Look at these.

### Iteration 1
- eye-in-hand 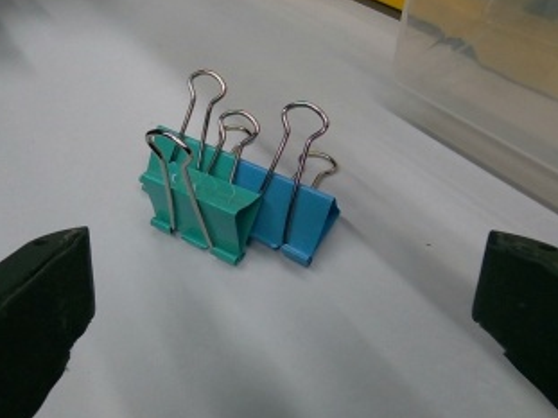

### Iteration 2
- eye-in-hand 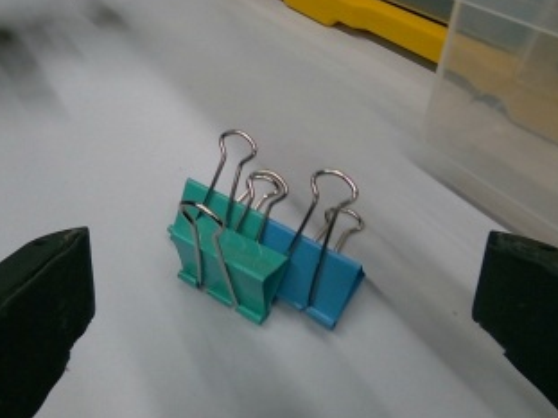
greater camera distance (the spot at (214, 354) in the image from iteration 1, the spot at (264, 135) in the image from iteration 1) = the spot at (264, 135) in the image from iteration 1
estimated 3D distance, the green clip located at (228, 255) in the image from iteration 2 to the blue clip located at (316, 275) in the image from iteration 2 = 1.3 inches
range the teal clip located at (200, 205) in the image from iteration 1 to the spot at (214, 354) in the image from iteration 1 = 2.0 inches
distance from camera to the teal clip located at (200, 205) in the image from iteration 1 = 5.5 inches
